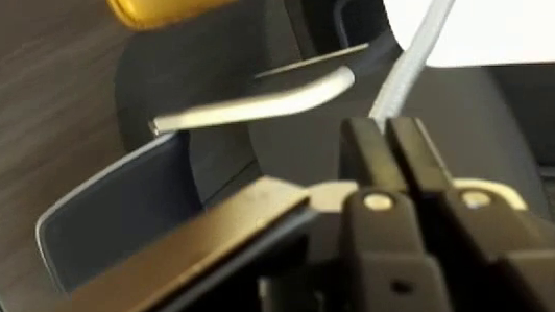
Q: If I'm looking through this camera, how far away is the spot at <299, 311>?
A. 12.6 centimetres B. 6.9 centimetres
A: A
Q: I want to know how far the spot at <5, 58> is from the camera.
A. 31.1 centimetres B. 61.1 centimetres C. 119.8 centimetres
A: C
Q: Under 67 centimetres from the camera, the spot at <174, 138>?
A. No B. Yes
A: A
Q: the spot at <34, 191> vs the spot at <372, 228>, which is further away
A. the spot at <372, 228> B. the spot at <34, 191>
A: B
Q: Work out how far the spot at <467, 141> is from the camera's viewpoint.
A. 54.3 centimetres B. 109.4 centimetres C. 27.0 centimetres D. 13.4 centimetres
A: B
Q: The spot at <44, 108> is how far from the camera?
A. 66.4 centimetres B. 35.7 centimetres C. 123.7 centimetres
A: C
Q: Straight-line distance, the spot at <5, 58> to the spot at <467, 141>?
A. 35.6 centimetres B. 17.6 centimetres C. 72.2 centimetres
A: C
